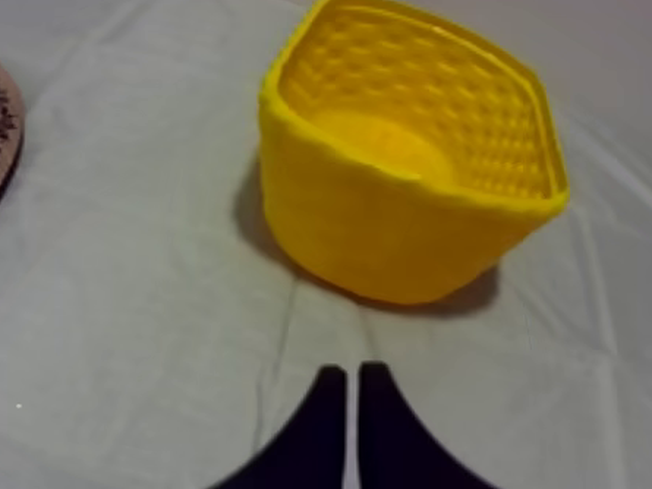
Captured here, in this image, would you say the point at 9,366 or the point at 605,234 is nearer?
the point at 9,366

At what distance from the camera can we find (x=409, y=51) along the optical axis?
42.6 cm

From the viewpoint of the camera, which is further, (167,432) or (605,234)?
(605,234)

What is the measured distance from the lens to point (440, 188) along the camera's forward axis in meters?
0.260

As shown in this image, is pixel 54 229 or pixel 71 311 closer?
pixel 71 311

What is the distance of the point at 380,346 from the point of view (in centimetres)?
32.3

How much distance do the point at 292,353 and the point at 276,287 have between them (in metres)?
0.045

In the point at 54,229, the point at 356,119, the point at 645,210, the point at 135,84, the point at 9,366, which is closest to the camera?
the point at 9,366

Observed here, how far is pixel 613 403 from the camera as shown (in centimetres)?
33.7

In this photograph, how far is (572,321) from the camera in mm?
379

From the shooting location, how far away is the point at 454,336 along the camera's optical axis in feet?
1.125

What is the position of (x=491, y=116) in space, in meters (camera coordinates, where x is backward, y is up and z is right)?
(-0.424, 0.101, 0.128)

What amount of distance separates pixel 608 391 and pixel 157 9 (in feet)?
1.703

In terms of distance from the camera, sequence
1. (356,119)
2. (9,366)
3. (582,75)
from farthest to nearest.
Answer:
(582,75) → (356,119) → (9,366)

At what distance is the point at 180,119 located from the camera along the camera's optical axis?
1.346 ft

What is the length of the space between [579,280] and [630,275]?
0.068m

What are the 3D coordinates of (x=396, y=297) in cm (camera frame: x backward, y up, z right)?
(-33.3, -3.2, 4.1)

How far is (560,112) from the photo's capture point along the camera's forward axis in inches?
23.37

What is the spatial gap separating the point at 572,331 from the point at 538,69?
360mm

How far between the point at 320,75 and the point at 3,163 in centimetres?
23.9

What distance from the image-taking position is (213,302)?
12.30 inches

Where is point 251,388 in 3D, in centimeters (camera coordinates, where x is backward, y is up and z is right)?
(-28.3, -7.3, -3.9)

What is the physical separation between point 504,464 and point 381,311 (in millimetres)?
117
